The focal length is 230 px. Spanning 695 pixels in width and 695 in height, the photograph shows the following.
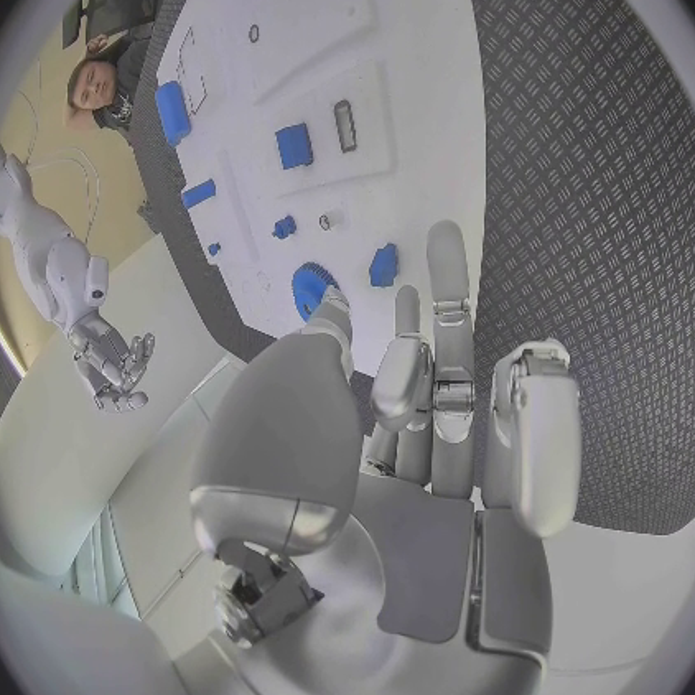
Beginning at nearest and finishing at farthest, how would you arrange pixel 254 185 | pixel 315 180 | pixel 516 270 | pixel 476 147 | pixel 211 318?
pixel 476 147
pixel 516 270
pixel 315 180
pixel 254 185
pixel 211 318

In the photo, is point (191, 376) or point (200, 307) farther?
point (191, 376)

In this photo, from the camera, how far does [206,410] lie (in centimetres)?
143.5

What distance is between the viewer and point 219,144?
0.576 feet

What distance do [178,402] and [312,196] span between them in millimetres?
1783

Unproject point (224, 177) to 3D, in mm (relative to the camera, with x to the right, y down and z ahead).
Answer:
(-128, -141, 186)

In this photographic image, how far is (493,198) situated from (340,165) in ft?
0.30

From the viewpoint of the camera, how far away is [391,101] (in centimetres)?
8.9

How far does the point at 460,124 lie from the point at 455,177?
0.075 ft

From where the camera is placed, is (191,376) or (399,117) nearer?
(399,117)

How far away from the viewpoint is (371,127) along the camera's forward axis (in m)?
0.10

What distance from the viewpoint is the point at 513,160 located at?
7.8 cm

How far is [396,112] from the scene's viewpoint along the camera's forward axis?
3.61 inches

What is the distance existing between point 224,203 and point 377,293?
18.9 cm

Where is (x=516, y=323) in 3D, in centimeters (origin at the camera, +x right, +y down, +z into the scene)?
(11.1, -1.3, 12.1)

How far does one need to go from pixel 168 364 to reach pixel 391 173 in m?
1.72

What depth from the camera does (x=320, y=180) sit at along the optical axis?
0.14 meters

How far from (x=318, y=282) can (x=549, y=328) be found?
17.7 cm

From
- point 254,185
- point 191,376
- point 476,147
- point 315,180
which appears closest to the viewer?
point 476,147

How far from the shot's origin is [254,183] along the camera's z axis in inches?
7.07

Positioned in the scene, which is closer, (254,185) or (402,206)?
(402,206)

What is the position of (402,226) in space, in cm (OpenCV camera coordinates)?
(3.4, -6.1, 13.0)

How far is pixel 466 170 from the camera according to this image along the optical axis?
0.09m
